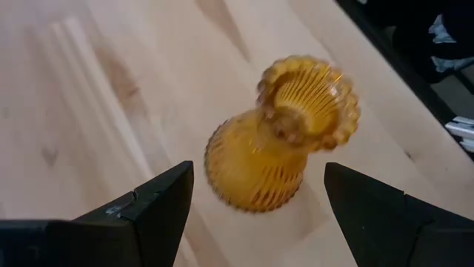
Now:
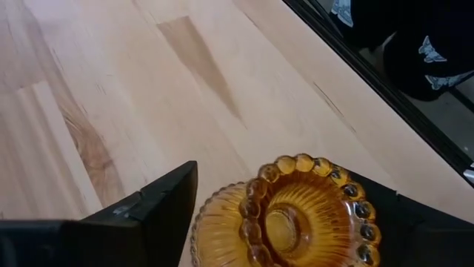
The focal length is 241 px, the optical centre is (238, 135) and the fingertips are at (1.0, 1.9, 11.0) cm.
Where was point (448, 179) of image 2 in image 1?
[431, 131]
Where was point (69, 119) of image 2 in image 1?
[99, 52]
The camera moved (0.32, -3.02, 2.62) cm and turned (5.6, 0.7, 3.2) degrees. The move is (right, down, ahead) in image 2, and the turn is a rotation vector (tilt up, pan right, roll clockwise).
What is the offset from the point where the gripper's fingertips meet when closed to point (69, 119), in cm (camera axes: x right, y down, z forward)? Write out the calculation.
Same point in image 1: (99, 52)
Lens distortion: small
Corrected for the turn = (99, 52) rotated by (-5.6, -0.7, -3.2) degrees = (95, 85)
Parallax in y = 85 - 119 = -34 px
Pixels from centre = 85 - 135 = -50 px
Depth = (focal length * move down - pixels from centre * move ahead) / parallax = (241 * (-3.02) - (-50) * 2.62) / (-34) = (-727.82 - (-131)) / (-34) = -596.82 / (-34) = 17.6 cm
Right of the camera: about -12.5 cm
Down from the camera: about -1.2 cm
Offset = (right, down, depth) - fingertips = (-12.5, -1.2, 17.6) - (1.0, 1.9, 11.0) = (-13.5, -3.1, 6.6) cm
Between the fingers? no
